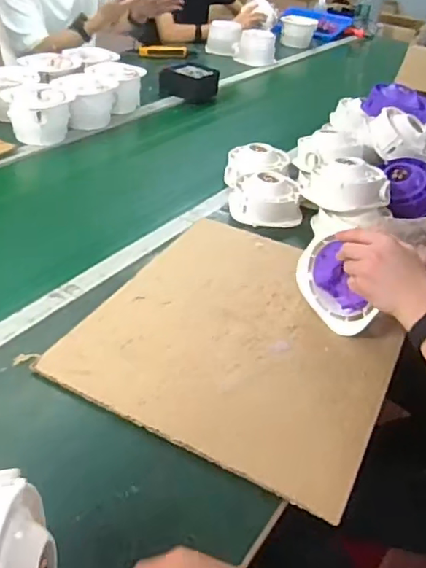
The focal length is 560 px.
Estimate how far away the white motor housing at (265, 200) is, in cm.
100.8
